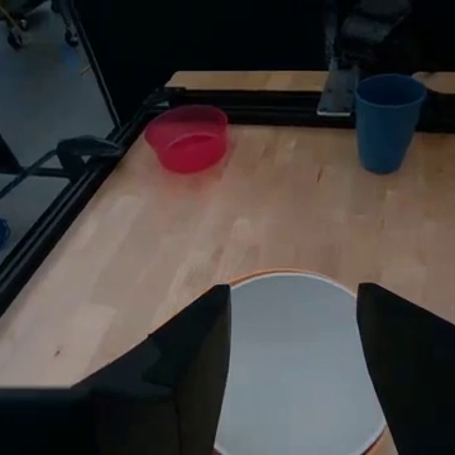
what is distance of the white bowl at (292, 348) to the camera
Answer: 31.6 cm
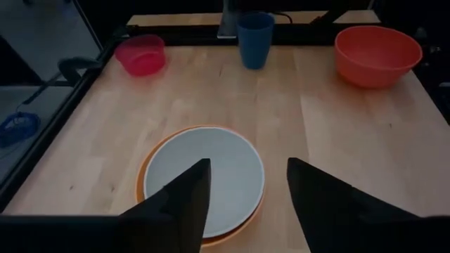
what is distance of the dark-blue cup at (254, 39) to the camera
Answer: 46.2 cm
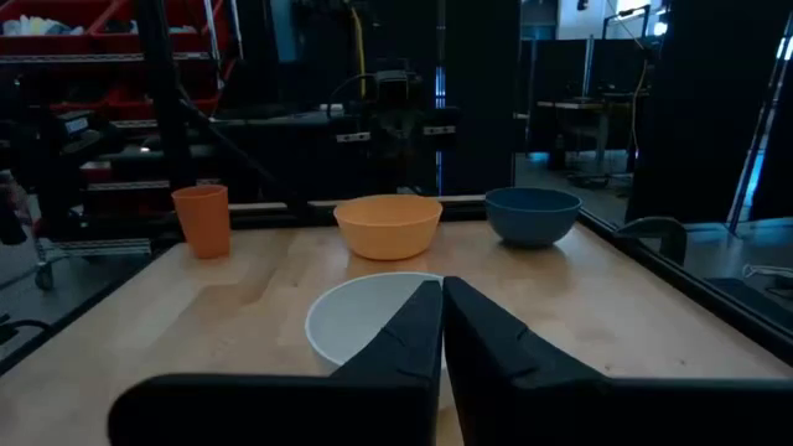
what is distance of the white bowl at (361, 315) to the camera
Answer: 35.5 cm
